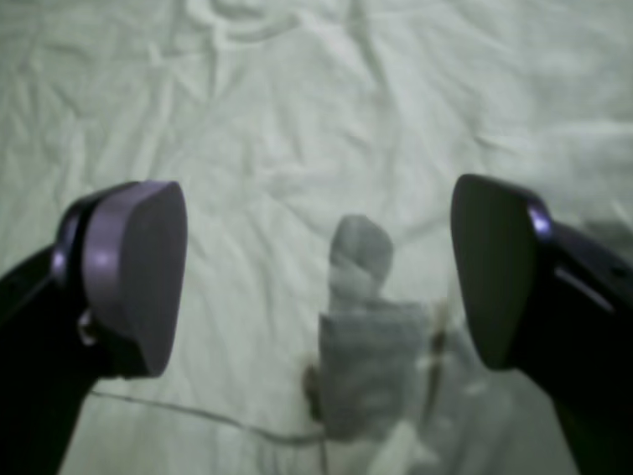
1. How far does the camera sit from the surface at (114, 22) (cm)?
32.6
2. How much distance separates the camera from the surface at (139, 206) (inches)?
3.1
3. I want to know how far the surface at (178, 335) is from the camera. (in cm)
24.7
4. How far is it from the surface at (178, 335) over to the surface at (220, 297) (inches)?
1.2
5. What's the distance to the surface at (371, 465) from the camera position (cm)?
20.3
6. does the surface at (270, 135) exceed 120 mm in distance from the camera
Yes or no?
yes
